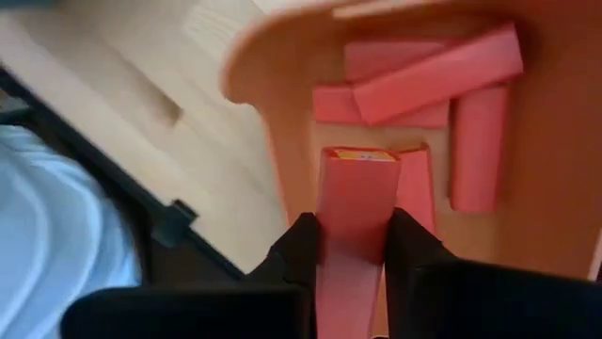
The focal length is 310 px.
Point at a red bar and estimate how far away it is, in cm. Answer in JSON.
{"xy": [482, 104], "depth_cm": 16.8}
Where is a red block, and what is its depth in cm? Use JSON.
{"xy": [483, 61], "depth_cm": 15.1}
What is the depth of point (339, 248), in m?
0.10
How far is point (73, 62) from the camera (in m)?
0.23
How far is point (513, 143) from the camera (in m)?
0.17
